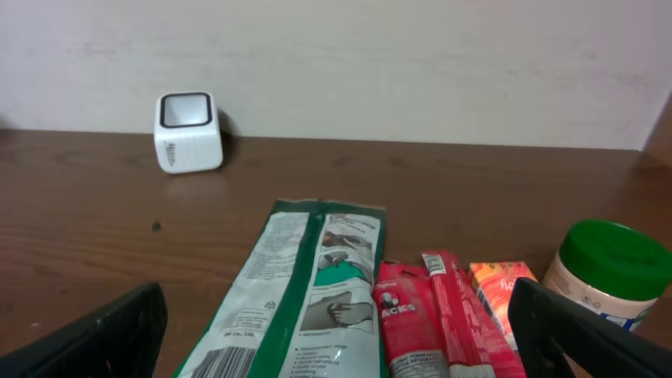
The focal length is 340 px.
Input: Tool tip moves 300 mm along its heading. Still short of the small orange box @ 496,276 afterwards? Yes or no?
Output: No
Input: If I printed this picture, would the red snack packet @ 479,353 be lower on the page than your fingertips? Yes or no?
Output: Yes
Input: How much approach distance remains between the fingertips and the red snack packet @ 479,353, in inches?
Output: 3.4 in
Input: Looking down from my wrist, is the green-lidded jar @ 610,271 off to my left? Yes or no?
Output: No
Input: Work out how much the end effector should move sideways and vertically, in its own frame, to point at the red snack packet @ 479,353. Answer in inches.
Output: Right 3.8 in; down 4.7 in
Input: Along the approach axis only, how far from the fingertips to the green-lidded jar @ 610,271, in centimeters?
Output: 12.3 cm
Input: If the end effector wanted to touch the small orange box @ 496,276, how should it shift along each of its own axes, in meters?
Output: Right 0.143 m; down 0.124 m; forward 0.169 m
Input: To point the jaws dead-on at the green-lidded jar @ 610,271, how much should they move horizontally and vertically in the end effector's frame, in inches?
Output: Right 7.7 in; down 3.2 in
